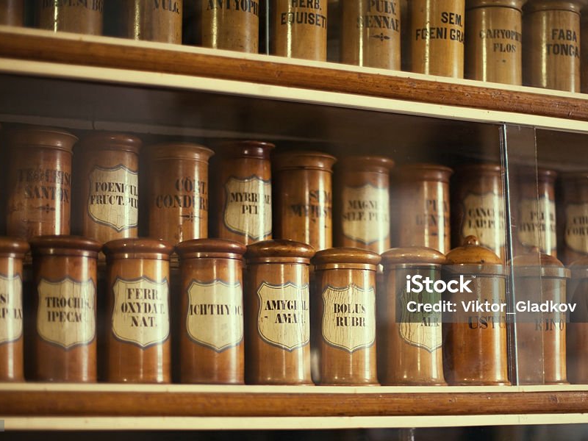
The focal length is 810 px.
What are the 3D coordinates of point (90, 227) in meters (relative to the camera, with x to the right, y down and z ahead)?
(-0.28, 0.01, 1.13)

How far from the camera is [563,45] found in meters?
1.30

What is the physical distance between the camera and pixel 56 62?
102cm

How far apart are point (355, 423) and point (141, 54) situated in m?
0.56

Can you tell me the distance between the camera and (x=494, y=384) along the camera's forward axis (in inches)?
45.8

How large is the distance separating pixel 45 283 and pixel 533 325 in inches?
27.7

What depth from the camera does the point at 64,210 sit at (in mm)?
1124

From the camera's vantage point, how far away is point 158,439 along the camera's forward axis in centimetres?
108

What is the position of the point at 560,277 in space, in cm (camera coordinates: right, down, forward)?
(42, 9, 126)

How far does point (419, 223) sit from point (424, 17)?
1.06ft

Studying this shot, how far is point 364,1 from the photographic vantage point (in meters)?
1.23

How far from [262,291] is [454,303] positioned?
285 millimetres

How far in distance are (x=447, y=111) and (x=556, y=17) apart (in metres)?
0.30

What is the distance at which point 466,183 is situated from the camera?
1322 millimetres

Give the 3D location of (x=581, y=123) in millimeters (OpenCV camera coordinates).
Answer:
(447, -151, 1241)

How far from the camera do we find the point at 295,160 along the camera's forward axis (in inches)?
48.7

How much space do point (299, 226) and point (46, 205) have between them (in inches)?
14.3

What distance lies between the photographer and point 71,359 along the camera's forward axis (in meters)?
1.03

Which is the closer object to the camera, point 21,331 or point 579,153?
point 21,331

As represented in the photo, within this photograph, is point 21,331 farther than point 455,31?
No

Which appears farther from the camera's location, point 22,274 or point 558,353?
point 558,353
